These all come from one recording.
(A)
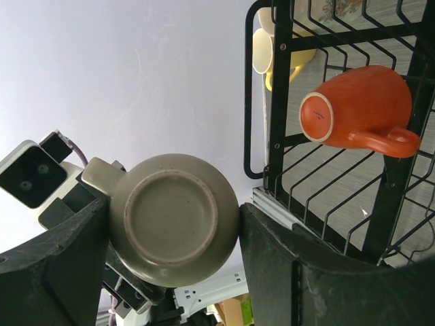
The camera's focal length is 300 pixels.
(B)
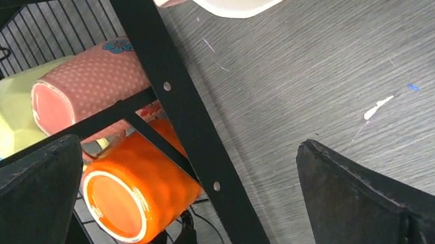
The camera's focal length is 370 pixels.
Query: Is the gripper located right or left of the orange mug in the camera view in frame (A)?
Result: left
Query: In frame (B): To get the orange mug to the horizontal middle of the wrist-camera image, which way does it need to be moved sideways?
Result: right
